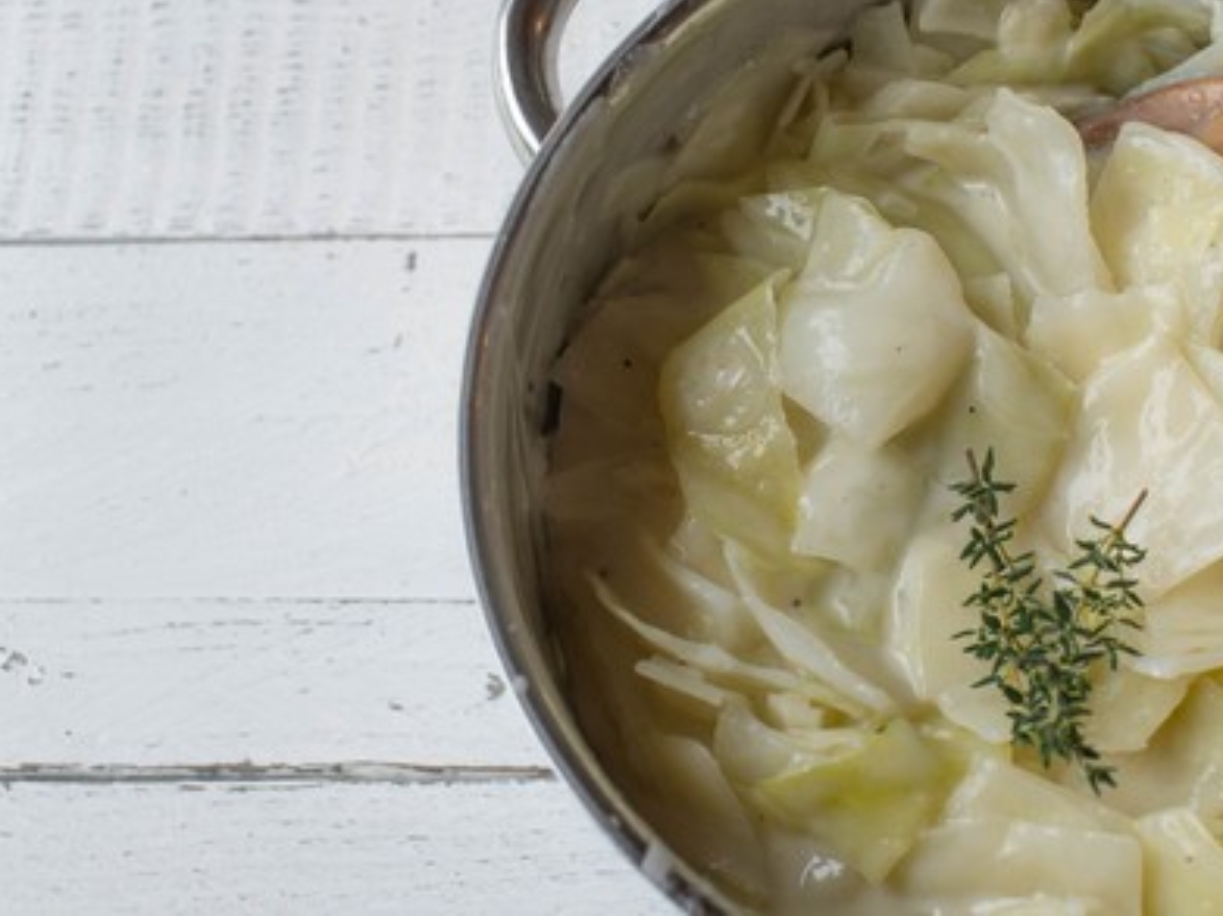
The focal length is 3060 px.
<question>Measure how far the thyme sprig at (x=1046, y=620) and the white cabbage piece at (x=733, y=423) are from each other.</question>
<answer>68 mm.</answer>
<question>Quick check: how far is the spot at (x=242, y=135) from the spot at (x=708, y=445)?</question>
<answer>151 mm.</answer>
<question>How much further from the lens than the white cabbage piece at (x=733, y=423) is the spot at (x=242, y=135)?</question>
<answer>99 mm.</answer>
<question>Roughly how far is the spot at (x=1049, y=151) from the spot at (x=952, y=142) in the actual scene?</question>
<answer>20 mm.</answer>
